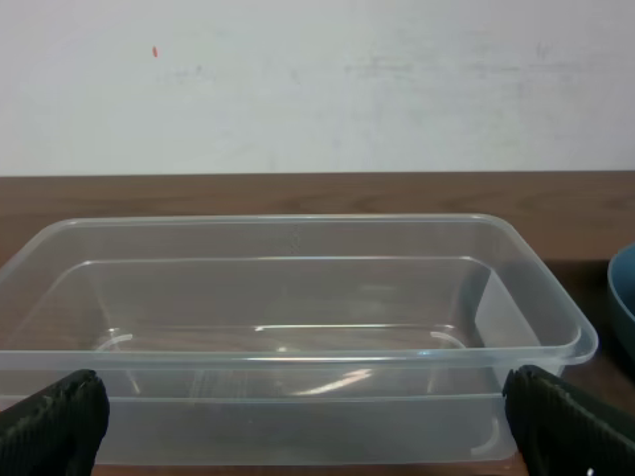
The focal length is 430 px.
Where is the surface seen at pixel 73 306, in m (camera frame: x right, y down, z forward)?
(-0.175, 0.049, 0.301)

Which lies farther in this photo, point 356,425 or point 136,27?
point 136,27

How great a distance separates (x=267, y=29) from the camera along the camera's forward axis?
0.52m

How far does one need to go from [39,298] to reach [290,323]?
17.6 cm

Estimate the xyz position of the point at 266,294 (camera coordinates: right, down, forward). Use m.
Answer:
(-0.039, 0.043, 0.328)

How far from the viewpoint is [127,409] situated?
0.703 feet

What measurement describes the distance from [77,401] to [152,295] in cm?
25.7

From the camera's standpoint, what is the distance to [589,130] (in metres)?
0.59

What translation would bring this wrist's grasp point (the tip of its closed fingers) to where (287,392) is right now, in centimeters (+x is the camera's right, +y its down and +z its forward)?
(-1.1, 4.1, 11.3)

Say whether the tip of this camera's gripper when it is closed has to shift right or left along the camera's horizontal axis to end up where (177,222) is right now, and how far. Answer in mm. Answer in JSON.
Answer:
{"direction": "left", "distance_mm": 94}

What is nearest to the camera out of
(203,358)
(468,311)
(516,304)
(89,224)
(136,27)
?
(203,358)

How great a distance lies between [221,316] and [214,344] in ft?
0.07

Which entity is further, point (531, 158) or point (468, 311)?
point (531, 158)

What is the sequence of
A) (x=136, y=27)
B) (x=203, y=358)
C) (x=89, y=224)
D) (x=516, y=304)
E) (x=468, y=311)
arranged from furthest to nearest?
(x=136, y=27), (x=468, y=311), (x=89, y=224), (x=516, y=304), (x=203, y=358)

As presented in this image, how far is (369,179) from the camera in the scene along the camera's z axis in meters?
0.60

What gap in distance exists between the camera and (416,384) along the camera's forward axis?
207 millimetres

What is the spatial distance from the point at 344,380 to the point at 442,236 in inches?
5.70

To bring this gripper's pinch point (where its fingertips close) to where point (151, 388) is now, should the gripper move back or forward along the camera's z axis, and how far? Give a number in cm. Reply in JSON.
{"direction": "forward", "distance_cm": 10.9}

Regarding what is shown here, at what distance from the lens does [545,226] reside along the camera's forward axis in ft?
1.60

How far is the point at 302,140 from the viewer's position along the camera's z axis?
0.59 m

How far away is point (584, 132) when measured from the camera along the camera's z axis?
0.59 metres

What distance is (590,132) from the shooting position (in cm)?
59.0

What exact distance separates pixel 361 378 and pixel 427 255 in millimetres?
136

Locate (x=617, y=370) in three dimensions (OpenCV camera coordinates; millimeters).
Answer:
(212, 94, 308)

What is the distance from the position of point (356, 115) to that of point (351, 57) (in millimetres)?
74

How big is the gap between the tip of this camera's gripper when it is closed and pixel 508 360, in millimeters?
133

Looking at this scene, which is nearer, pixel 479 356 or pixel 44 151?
pixel 479 356
